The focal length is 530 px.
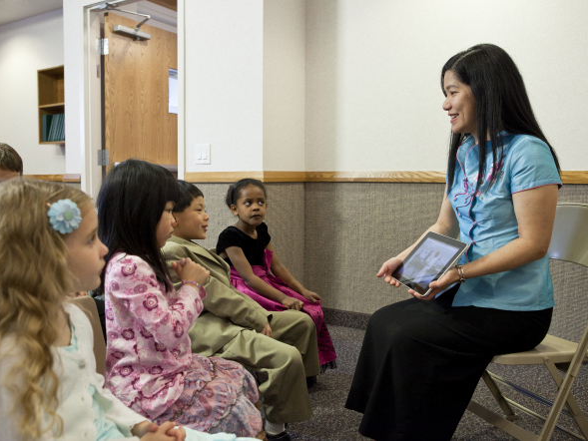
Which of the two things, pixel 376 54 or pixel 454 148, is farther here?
pixel 376 54

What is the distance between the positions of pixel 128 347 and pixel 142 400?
12 cm

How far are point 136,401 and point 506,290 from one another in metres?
0.98

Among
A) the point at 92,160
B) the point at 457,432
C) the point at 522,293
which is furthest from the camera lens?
the point at 92,160

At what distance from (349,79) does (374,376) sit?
2.06 meters

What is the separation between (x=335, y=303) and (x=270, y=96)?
4.25ft

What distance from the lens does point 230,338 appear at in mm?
1738

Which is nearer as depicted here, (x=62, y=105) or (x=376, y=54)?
(x=376, y=54)

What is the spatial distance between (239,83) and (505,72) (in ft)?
6.05

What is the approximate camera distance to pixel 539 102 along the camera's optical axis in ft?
8.58

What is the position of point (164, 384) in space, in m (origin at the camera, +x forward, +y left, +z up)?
(1.23, 0.30, -0.38)

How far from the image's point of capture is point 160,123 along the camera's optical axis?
13.3ft

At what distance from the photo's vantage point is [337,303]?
3.24m

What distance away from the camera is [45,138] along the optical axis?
4.76 m

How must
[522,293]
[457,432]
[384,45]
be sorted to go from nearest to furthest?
[522,293] → [457,432] → [384,45]

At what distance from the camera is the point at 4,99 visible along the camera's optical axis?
5.35 meters

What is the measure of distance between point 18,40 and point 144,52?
210cm

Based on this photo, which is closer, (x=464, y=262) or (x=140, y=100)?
(x=464, y=262)

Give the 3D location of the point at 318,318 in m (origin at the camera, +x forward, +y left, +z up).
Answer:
(2.31, -0.11, -0.43)

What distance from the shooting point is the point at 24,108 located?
5180 mm

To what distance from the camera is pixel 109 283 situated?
1.21 meters

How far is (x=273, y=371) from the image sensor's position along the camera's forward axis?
166 cm

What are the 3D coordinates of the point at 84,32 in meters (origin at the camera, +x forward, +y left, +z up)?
(3.67, 1.44, 1.29)
